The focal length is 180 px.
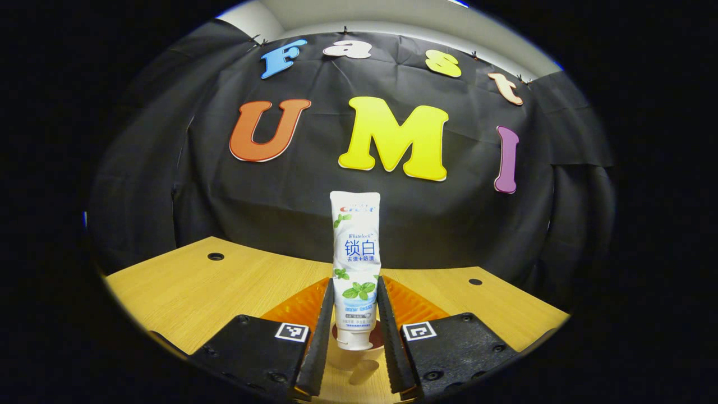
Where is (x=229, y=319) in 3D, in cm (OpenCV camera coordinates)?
(-20.5, 20.5, 17.4)

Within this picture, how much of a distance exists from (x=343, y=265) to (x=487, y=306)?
428mm

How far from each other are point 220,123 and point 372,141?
579 millimetres

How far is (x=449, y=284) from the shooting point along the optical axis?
410mm

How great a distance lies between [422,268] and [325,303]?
0.510 meters

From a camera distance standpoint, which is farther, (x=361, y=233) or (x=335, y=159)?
(x=335, y=159)

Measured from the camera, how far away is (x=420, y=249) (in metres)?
0.524

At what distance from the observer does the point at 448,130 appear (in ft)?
1.700

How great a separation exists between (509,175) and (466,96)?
1.407ft

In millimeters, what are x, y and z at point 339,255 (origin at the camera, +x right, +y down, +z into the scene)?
(-14, 41, 130)

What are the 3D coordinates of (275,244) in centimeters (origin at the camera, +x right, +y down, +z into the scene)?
(-24.7, 12.9, 48.8)

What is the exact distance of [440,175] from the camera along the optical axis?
0.523m

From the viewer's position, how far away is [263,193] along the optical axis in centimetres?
48.6

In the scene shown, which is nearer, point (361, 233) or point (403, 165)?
point (361, 233)

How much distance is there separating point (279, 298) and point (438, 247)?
1.604 feet

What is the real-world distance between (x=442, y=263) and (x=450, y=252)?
0.161ft

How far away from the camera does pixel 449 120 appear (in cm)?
51.8

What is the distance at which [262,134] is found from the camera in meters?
0.489

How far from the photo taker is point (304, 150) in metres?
0.500

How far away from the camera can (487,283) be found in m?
0.403
